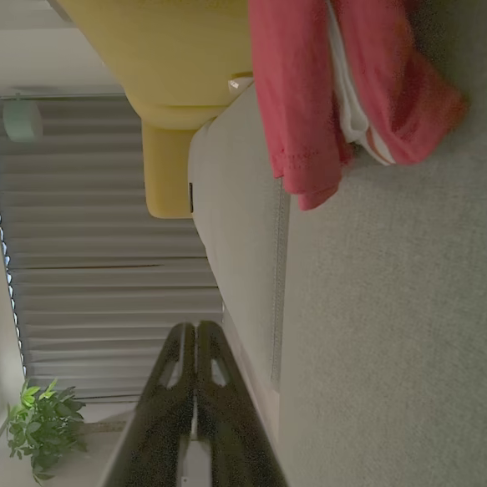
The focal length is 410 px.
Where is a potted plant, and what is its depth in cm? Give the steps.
Pixel: (45, 428)
Edge pixels: (43, 387), (48, 477)
Span in pixels = √((48 − 43)² + (477 − 387)²) = 90 px
Real span ≈ 76.2 cm
Distance from the camera = focal length × real span / span in pixels = 410 × 76.2 / 90 = 347.1 cm
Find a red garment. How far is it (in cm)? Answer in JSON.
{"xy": [324, 69], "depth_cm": 16.8}
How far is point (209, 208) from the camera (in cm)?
123.3
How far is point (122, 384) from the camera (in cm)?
442.6
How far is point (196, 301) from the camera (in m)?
4.120
